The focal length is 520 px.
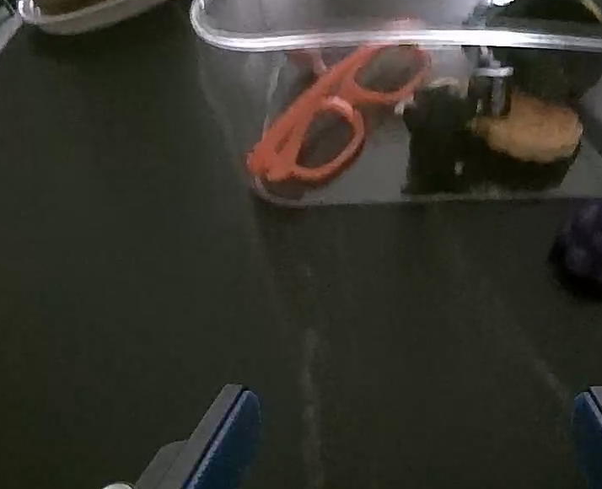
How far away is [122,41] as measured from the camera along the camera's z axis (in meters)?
0.37

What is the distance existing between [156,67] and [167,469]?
304mm

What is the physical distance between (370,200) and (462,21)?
15.0 cm

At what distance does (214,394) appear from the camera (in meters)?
0.19

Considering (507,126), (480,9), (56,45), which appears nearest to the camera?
(507,126)

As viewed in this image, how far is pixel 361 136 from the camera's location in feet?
0.66

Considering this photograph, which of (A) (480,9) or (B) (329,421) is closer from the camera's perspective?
(B) (329,421)

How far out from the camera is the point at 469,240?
0.22 metres

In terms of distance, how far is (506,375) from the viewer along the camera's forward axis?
180 millimetres

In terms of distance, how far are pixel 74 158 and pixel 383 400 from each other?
0.745 feet

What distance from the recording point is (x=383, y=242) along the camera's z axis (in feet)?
0.74

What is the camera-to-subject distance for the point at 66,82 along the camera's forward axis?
0.35 m

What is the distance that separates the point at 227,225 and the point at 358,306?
0.07 metres

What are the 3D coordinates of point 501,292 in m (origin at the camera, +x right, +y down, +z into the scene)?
(0.081, 0.020, 0.201)

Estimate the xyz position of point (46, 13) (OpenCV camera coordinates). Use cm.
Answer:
(-24.2, -20.4, 40.1)

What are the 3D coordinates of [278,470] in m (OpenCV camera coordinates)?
(-0.011, 0.079, 0.174)

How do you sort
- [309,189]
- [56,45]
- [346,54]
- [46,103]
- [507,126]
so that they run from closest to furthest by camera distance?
[346,54] < [507,126] < [309,189] < [46,103] < [56,45]

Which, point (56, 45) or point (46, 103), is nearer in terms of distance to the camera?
point (46, 103)

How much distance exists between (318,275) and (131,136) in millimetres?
153

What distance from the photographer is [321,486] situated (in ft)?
0.55

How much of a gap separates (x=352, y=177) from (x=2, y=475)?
0.669ft

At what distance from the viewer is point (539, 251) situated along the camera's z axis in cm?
21.0

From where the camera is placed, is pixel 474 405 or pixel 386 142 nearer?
pixel 474 405
